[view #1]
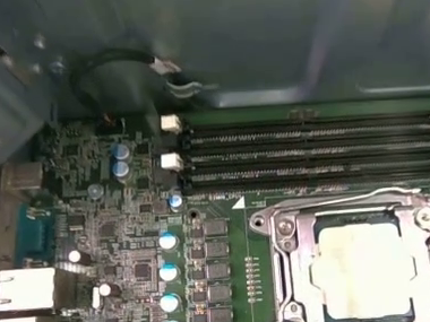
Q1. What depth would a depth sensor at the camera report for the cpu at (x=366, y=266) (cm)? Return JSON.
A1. {"result_cm": 20.7}

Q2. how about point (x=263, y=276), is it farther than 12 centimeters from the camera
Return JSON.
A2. {"result": true}

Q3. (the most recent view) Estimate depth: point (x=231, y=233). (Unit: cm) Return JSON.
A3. {"result_cm": 22.4}

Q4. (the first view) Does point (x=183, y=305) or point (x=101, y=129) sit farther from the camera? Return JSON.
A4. {"result": "point (x=101, y=129)"}

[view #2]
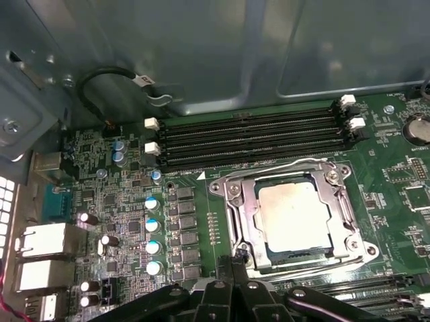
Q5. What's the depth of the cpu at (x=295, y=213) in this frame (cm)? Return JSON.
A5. {"result_cm": 17.5}

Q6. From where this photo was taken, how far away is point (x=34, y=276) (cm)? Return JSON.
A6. {"result_cm": 14.4}

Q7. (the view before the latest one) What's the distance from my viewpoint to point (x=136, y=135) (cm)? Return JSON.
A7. {"result_cm": 24.4}

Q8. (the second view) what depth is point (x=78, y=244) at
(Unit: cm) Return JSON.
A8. {"result_cm": 16.8}

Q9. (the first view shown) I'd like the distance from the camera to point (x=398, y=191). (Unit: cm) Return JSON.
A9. {"result_cm": 22.2}

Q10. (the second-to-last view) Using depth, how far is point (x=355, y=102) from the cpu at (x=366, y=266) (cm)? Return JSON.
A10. {"result_cm": 8.9}

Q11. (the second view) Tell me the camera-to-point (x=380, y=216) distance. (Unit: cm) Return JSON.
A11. {"result_cm": 18.1}

